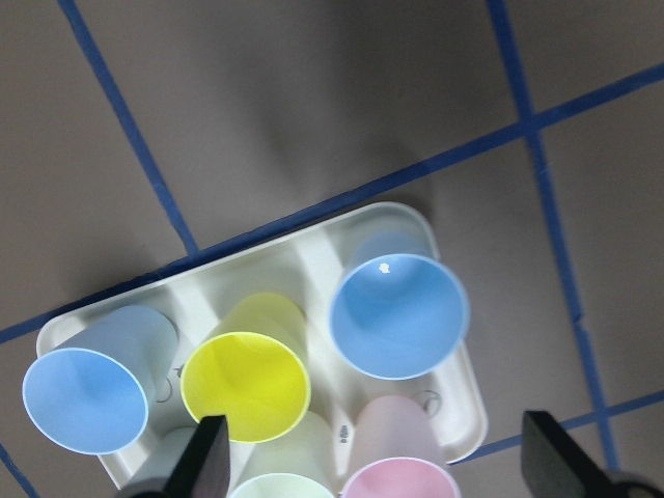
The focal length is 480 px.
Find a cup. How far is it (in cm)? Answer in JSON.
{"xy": [90, 389], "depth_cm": 29.6}
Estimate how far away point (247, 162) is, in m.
0.32
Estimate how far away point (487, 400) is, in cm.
37.7
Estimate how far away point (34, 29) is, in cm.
29.9
